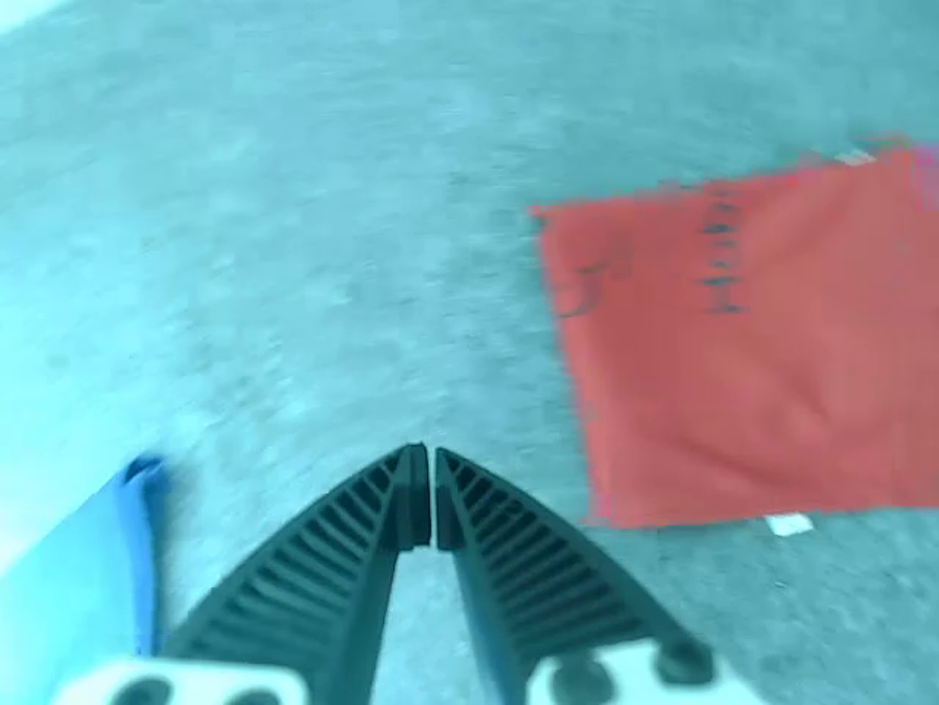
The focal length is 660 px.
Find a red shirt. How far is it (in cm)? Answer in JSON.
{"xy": [748, 345], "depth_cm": 29.4}
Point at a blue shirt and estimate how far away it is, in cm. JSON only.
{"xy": [81, 589], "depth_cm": 30.6}
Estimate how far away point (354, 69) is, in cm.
34.2
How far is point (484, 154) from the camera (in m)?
0.33
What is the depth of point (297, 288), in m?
0.33
